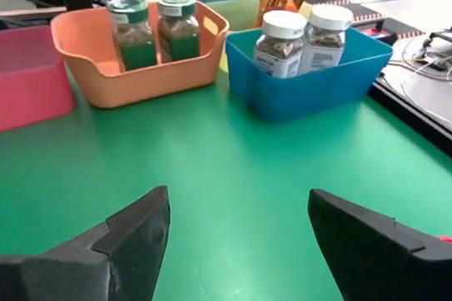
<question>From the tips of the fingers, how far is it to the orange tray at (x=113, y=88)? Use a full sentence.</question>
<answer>The gap between the jaw tips and the orange tray at (x=113, y=88) is about 26.0 centimetres.</answer>
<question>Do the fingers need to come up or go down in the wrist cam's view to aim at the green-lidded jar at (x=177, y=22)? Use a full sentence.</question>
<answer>To be aimed dead at the green-lidded jar at (x=177, y=22), I should move in my camera view up.</answer>
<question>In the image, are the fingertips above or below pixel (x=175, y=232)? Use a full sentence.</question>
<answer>In the image, the fingertips are above pixel (x=175, y=232).</answer>
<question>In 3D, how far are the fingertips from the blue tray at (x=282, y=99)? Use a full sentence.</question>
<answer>From the end effector fingertips to the blue tray at (x=282, y=99) it is 21.6 centimetres.</answer>
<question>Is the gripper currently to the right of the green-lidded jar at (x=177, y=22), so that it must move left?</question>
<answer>yes</answer>
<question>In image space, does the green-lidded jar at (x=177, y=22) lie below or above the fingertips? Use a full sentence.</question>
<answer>The green-lidded jar at (x=177, y=22) appears above the fingertips in the frame.</answer>
